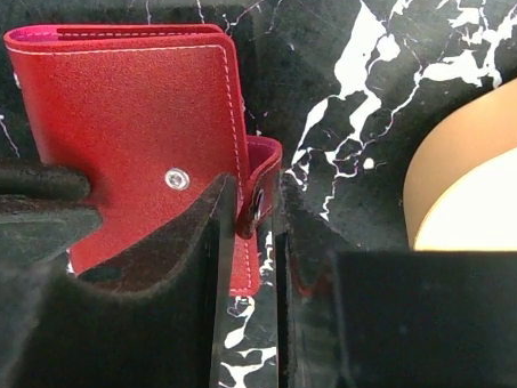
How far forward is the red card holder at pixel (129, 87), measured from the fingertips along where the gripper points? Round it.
~3 cm.

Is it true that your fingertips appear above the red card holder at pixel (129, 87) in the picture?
No.

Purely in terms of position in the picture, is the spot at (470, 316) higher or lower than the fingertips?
Lower.

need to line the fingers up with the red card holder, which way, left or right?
Left.

